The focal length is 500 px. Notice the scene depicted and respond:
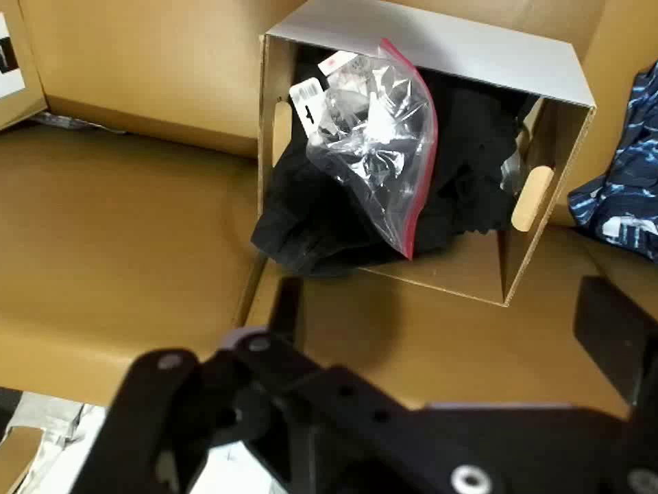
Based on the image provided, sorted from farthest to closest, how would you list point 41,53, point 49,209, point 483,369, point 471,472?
point 41,53 → point 49,209 → point 483,369 → point 471,472

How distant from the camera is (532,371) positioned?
0.68 m

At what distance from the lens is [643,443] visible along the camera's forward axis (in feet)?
0.24

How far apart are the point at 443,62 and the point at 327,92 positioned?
7.57 inches

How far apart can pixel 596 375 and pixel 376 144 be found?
17.53 inches

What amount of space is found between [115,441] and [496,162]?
2.101 feet

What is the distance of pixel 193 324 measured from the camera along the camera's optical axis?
70.6 cm

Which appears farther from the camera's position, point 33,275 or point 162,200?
point 162,200

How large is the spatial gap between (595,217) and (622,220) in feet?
0.15

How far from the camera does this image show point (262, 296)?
76.0 centimetres

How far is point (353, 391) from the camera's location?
0.301ft

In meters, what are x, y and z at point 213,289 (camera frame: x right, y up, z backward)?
(-0.170, -0.062, -0.750)

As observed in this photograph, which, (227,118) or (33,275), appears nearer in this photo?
(33,275)

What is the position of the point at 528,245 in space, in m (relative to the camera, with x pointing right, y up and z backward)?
(0.270, 0.001, -0.669)

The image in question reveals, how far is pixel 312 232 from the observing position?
2.413 ft

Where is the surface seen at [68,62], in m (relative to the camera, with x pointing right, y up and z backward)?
(-0.459, 0.326, -0.913)

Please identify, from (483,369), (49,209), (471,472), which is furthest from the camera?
(49,209)

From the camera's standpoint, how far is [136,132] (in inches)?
38.41

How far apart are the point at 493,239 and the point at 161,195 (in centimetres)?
57.0

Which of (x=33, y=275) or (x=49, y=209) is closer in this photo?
(x=33, y=275)

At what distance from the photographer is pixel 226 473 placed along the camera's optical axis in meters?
1.03

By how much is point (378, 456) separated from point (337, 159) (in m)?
0.60

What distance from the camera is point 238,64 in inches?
34.40
